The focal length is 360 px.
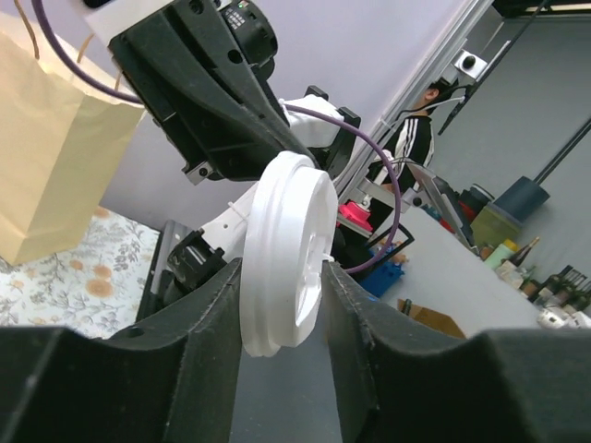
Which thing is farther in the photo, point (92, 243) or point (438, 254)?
point (438, 254)

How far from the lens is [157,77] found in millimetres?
202

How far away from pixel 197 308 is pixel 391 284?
2.97 m

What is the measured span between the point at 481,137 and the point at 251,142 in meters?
3.39

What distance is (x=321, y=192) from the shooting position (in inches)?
6.00

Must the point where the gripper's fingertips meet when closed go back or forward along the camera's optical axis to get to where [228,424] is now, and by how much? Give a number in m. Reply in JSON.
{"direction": "back", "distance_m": 0.044}

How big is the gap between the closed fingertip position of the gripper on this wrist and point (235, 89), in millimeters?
103

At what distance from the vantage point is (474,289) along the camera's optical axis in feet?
8.04

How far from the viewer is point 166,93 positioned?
0.680 feet

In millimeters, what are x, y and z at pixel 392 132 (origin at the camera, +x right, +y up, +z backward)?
(228, 201, -786)

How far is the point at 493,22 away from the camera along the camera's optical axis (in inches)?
122.57

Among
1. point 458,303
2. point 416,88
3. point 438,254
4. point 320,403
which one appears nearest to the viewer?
point 320,403

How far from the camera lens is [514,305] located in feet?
7.33

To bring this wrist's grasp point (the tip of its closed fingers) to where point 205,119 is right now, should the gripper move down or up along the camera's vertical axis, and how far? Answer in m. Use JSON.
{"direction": "up", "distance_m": 0.081}

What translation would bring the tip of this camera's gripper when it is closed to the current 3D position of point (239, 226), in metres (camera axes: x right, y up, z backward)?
(-0.070, 0.015, -0.384)

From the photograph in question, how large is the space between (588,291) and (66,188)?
2.65 metres

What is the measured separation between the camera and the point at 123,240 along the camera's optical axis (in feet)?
2.23

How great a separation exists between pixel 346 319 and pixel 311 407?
58.6 centimetres

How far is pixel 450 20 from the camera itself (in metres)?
0.72

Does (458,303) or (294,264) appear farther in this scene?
(458,303)

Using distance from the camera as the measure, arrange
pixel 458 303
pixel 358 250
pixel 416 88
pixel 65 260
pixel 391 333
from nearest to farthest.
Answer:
1. pixel 391 333
2. pixel 65 260
3. pixel 416 88
4. pixel 358 250
5. pixel 458 303

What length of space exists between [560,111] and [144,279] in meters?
3.19

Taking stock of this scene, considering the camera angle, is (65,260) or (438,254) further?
(438,254)

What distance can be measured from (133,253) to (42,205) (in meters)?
0.22

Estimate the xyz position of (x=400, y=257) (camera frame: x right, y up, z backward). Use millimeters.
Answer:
(905, -267, -2923)

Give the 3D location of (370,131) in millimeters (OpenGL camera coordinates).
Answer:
(184, 208, -807)

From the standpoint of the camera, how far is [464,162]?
122.67 inches
